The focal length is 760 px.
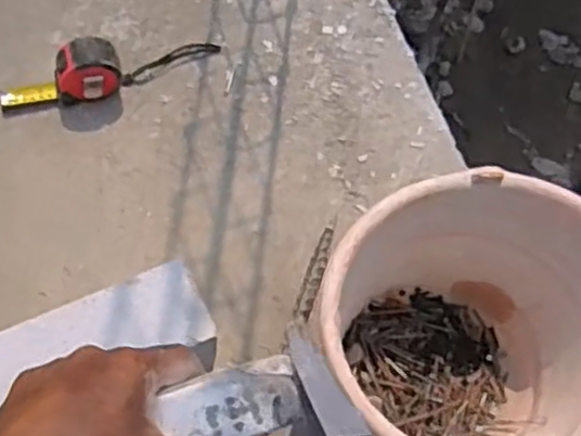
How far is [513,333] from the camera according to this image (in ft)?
2.674

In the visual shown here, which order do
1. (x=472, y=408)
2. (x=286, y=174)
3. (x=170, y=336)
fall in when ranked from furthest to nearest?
(x=286, y=174), (x=472, y=408), (x=170, y=336)

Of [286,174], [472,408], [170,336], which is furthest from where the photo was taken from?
[286,174]

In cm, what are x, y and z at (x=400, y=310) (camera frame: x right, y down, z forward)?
(11.4, 9.9, 81.9)

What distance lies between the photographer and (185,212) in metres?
0.856

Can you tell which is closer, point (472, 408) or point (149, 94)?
point (472, 408)

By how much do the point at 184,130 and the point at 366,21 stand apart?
0.278 meters

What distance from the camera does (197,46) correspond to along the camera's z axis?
0.962 m

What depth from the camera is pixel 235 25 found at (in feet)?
3.218

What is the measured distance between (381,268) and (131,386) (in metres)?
0.441

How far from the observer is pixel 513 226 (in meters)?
0.728

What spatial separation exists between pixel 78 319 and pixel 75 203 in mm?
276

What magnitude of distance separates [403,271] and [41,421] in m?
0.528

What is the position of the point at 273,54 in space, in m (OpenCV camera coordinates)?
(-0.024, -0.198, 0.968)

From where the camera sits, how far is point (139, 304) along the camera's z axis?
59.8 centimetres

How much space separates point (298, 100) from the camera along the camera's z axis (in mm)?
942

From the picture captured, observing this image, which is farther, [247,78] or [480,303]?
[247,78]

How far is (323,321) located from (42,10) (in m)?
0.586

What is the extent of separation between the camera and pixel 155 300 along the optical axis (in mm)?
602

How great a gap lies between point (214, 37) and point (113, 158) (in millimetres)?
211

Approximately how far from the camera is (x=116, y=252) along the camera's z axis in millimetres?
818

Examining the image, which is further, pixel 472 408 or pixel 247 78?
pixel 247 78

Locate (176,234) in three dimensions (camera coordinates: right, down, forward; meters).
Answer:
(-0.128, 0.019, 0.842)
